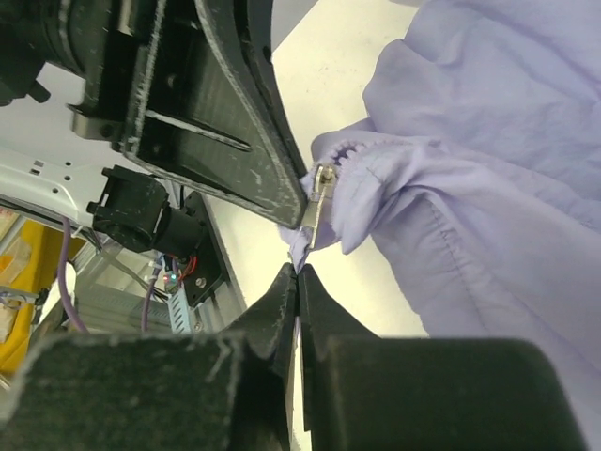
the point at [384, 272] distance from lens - 32 cm
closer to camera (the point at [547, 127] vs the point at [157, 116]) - The point at [157, 116]
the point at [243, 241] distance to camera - 46 cm
